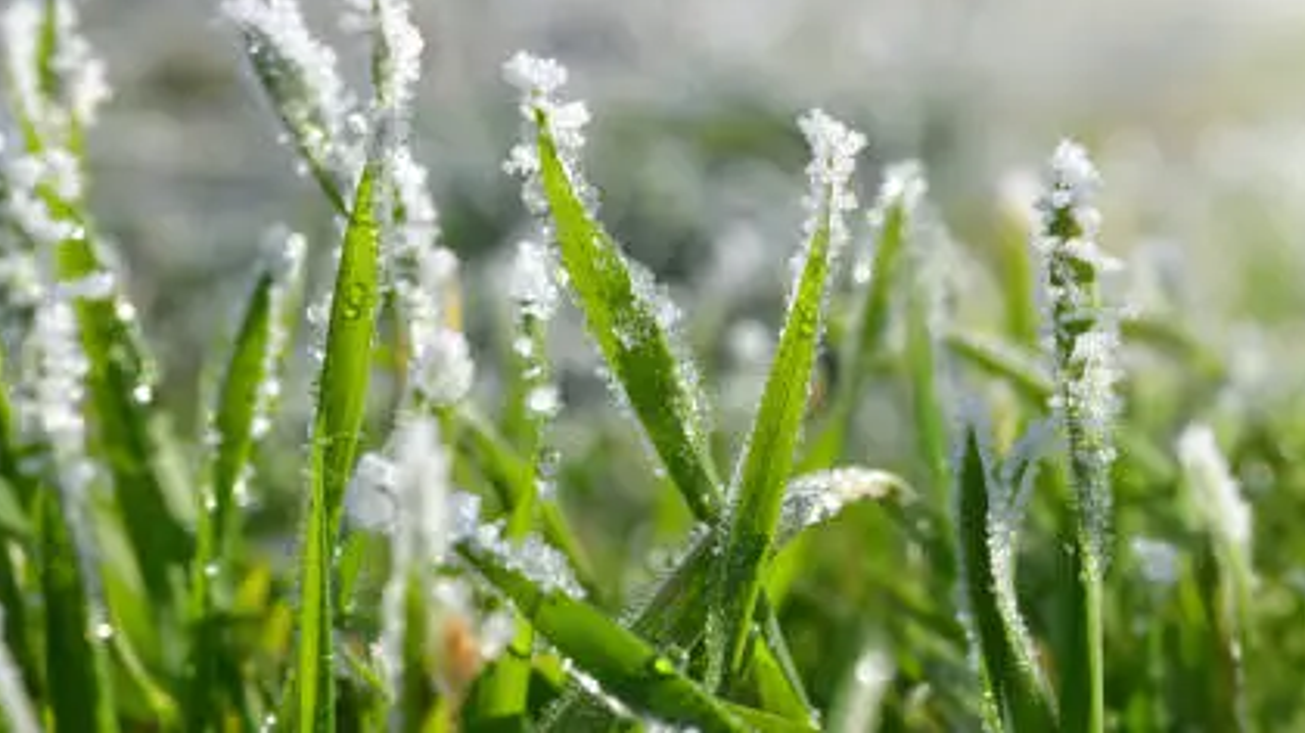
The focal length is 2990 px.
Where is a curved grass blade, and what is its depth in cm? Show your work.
Pixel: (784, 399)
Endpoints: (722, 672), (840, 125)
Size in pixels = √((840 − 722)² + (672 − 125)²) = 560 px
Actual size ≈ 5.0 cm
Distance from the camera = focal length × actual size / size in pixels = 2990 × 5.0 / 560 = 26.7 cm
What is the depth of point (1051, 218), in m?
0.268
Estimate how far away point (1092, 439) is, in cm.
27.3
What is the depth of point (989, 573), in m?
0.280
